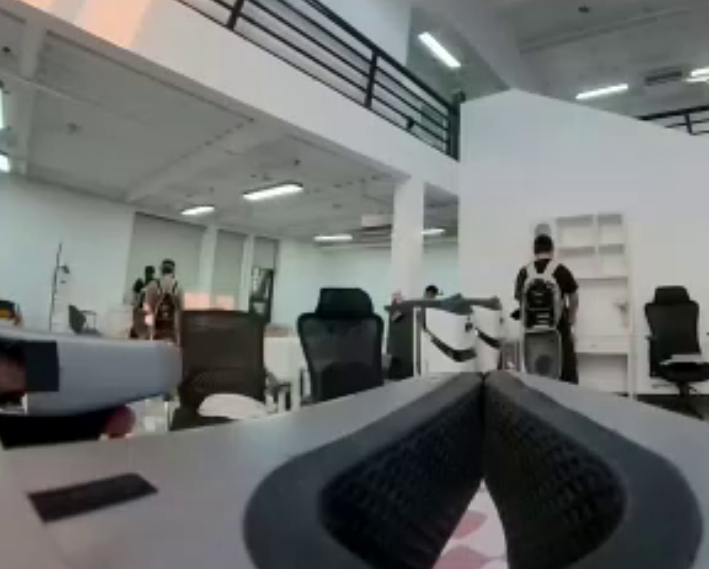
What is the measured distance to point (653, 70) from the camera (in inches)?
198.93

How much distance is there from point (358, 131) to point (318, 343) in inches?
86.69

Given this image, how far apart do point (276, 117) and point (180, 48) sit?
90.0 centimetres

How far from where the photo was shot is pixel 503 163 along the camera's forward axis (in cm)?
398.7

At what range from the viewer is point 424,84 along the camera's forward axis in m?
4.36

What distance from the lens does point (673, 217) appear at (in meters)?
2.58

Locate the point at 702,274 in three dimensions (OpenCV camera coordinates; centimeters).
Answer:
(301.7, 8.7, 239.5)

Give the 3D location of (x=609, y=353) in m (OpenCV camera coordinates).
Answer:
(2.174, 0.728, 2.839)

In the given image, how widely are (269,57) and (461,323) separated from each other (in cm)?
271.7

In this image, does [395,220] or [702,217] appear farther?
[395,220]

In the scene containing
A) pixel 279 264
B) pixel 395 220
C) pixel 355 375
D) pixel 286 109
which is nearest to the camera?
pixel 355 375

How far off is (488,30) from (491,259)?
14.072 feet

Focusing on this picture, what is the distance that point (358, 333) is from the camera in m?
2.25

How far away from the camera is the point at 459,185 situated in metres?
4.45

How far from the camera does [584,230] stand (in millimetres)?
3197

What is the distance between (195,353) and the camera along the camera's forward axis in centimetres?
228.9

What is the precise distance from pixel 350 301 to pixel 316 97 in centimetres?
196.2

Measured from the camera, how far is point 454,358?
297.1 cm

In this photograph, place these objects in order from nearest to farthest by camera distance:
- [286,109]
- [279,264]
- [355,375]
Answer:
[355,375]
[286,109]
[279,264]

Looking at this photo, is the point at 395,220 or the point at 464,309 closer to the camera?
the point at 464,309

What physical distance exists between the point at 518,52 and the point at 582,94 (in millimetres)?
2107

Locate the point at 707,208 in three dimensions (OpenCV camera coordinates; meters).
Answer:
(3.144, -0.542, 2.331)

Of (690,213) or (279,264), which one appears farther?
(279,264)
